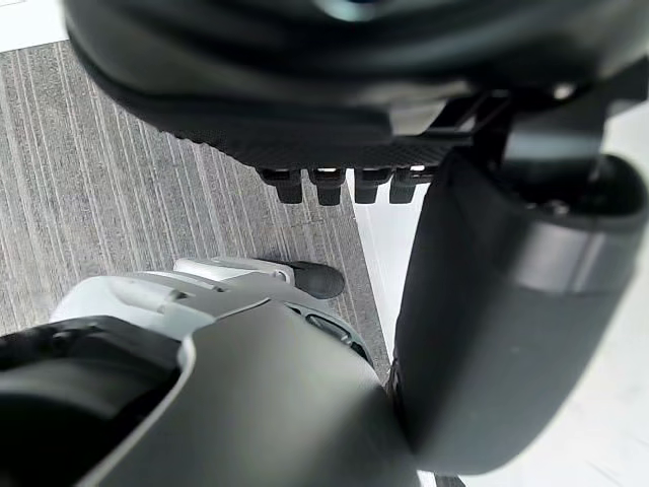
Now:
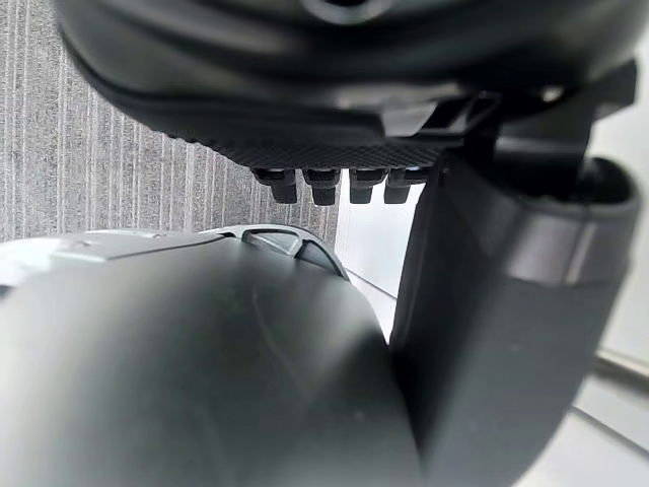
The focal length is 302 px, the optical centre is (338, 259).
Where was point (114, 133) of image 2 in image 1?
[128, 156]
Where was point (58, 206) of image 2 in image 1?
[98, 234]
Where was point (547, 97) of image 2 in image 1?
moved
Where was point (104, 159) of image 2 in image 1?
[127, 181]
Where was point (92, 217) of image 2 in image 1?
[130, 234]
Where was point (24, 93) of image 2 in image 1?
[45, 147]
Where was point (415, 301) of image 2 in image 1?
on the gripper
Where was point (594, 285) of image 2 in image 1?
on the gripper
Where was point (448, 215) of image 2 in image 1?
on the gripper
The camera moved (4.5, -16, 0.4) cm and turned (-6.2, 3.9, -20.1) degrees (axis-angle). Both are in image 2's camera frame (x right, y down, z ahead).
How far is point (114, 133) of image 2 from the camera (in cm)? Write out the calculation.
Same point in image 1: (128, 156)
Lens distortion: small
Corrected for the turn = (128, 156) rotated by (6.2, -3.9, 20.1) degrees = (143, 34)
Shift in y = 34 - 133 = -99 px
Pixels from centre = 34 - 259 = -225 px
Depth = (focal length * move down - pixels from centre * move ahead) / shift = (302 * (-16) - (-225) * 0.4) / (-99) = (-4832 - (-90)) / (-99) = -4742 / (-99) = 47.9 cm
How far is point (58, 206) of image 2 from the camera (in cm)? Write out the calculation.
Same point in image 1: (98, 234)
Lens distortion: small
Corrected for the turn = (98, 234) rotated by (6.2, -3.9, 20.1) degrees = (86, 106)
Shift in y = 106 - 206 = -100 px
Pixels from centre = 106 - 259 = -153 px
Depth = (focal length * move down - pixels from centre * move ahead) / shift = (302 * (-16) - (-153) * 0.4) / (-100) = (-4832 - (-61.2)) / (-100) = -4770.8 / (-100) = 47.7 cm
